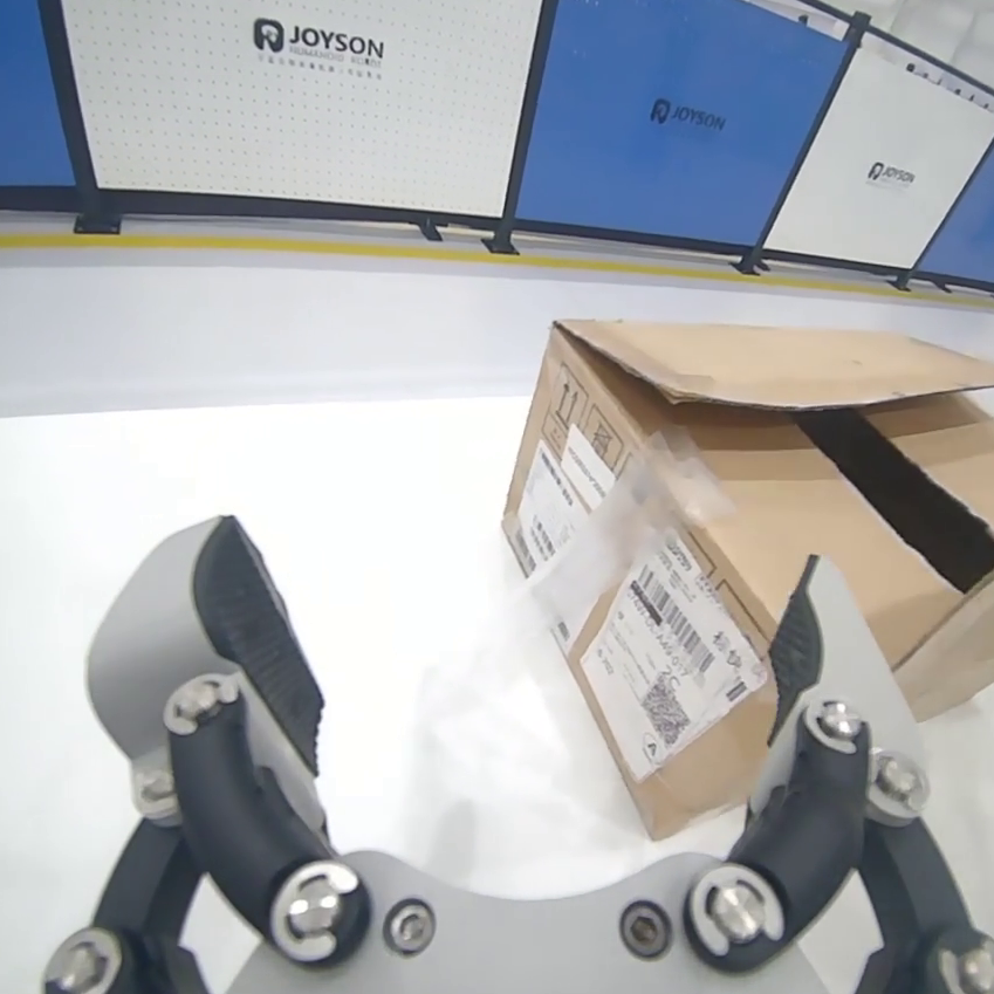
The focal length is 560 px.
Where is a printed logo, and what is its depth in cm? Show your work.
Location: (323, 50)
Endpoints: (253, 38), (381, 59)
Size in pixels = sqrt((381 - 253)**2 + (59 - 38)**2) = 130 px
Physical size ~ 40.3 cm
Distance = focal length * physical size / size in pixels = 560 * 40.3 / 130 = 173.6 cm
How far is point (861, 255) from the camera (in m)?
3.36
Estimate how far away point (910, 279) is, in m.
3.65
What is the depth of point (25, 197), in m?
1.74
